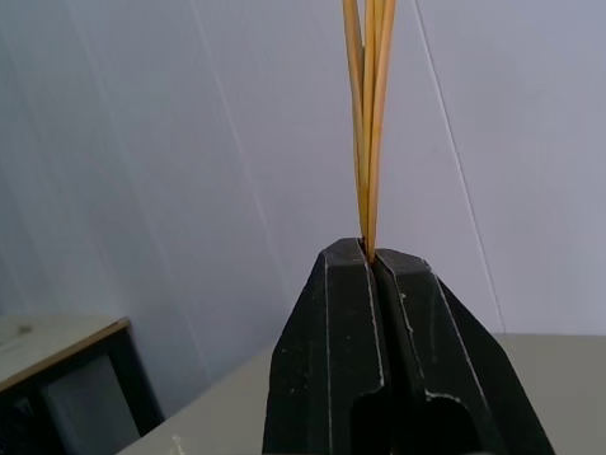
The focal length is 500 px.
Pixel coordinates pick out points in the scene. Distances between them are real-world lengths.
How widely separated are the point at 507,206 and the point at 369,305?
1.853ft

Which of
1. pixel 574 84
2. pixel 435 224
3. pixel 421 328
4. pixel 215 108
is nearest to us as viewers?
pixel 421 328

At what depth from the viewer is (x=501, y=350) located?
0.213 ft

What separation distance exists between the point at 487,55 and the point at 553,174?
0.494ft

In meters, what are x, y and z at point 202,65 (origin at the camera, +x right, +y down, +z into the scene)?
(-0.164, -0.267, 0.824)

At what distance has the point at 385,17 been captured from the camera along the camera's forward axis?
0.080 m

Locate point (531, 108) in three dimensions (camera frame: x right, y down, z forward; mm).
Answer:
(248, -129, 527)

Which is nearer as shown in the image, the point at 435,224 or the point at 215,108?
the point at 435,224

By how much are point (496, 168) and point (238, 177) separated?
0.439 meters

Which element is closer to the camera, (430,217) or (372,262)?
(372,262)

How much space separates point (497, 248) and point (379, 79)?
0.577 m

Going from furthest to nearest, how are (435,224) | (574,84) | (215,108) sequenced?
1. (215,108)
2. (435,224)
3. (574,84)

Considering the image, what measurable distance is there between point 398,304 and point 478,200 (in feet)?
1.876

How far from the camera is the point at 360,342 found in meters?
0.064

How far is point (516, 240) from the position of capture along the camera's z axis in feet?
1.933

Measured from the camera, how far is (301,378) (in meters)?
0.062

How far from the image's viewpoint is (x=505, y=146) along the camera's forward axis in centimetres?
56.0

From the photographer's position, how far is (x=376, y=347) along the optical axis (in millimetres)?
63

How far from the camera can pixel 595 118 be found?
1.613ft

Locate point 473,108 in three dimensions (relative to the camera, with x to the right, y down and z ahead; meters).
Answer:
(0.197, -0.138, 0.567)

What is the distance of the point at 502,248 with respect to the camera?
1.979 ft

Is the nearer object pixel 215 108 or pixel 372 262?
pixel 372 262

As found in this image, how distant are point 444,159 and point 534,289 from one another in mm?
192
